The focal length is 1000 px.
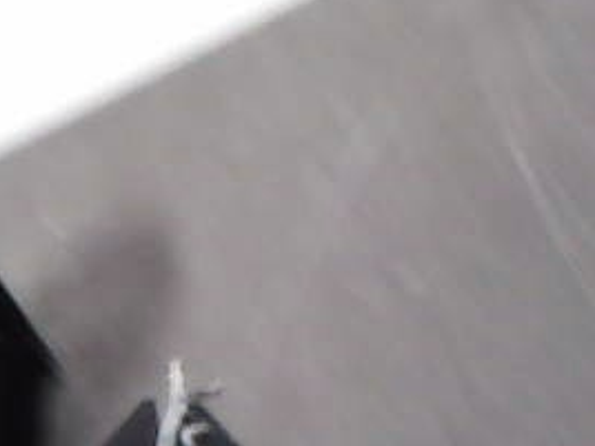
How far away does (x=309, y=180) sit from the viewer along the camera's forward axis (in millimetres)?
550

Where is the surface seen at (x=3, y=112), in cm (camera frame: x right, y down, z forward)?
(-23.5, -9.0, 78.3)

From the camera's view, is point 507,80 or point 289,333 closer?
point 289,333

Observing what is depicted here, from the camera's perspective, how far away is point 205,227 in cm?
55.3

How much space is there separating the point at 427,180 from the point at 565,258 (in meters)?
0.103

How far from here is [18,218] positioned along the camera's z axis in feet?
2.187

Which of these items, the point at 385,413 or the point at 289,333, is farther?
the point at 289,333

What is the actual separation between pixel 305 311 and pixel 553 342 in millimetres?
116

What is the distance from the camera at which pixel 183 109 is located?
70.9 cm

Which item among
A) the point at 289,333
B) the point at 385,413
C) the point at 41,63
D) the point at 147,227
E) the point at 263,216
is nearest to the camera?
the point at 385,413

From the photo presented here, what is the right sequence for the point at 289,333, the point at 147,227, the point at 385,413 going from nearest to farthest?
the point at 385,413 < the point at 289,333 < the point at 147,227

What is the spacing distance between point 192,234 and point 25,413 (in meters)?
0.151

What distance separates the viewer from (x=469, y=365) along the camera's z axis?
0.385 metres

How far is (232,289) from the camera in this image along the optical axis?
0.492m

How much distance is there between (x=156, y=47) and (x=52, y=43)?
0.082 metres

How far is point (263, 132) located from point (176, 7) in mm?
199

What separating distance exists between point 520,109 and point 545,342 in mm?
179

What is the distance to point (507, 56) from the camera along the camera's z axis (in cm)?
57.8

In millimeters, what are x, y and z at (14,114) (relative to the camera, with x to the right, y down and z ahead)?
(-227, -88, 786)

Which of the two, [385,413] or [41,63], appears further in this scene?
[41,63]

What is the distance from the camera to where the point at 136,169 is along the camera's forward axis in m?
0.656

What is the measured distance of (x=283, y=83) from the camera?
0.674m

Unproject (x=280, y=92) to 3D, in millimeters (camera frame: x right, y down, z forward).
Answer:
(-11, -87, 665)
